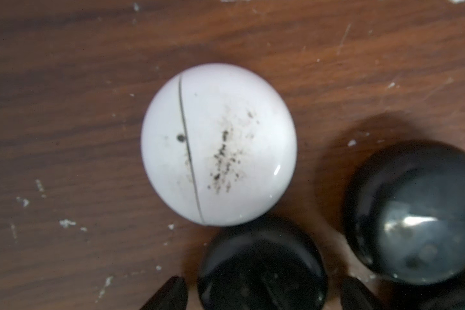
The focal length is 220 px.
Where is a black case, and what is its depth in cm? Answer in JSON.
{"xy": [262, 270], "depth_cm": 7.4}
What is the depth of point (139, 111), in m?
0.081
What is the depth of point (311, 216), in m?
0.089
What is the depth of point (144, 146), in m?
0.066
